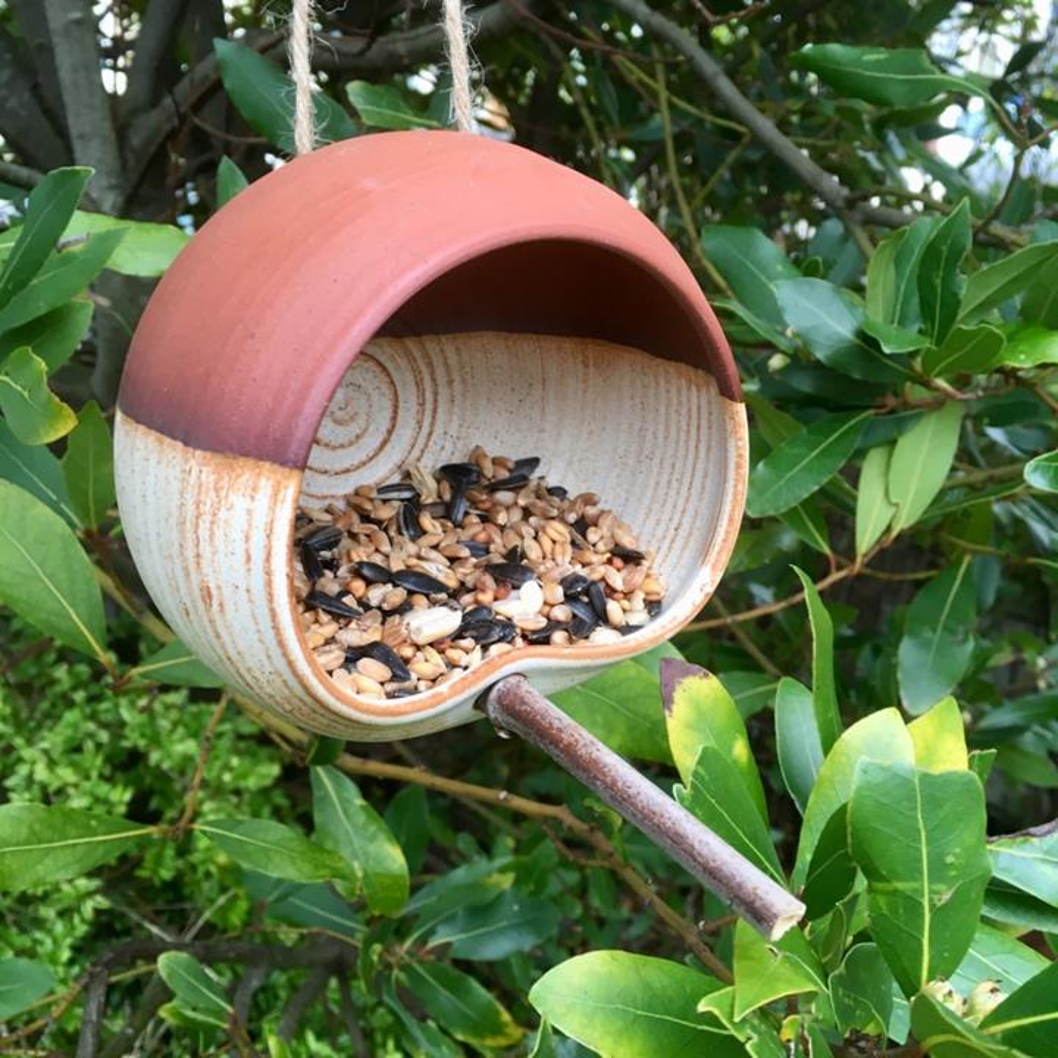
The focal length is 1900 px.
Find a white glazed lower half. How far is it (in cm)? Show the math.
Location: (437, 422)
Edges: (141, 572), (745, 426)
Span in the image = sqrt((745 - 141)**2 + (572 - 426)**2) = 621 px
Real span ~ 13.8 cm
Depth = focal length * real span / span in the image = 1900 * 13.8 / 621 = 42.2 cm
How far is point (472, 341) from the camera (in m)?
0.450
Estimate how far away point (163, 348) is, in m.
0.361
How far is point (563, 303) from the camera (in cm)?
44.1
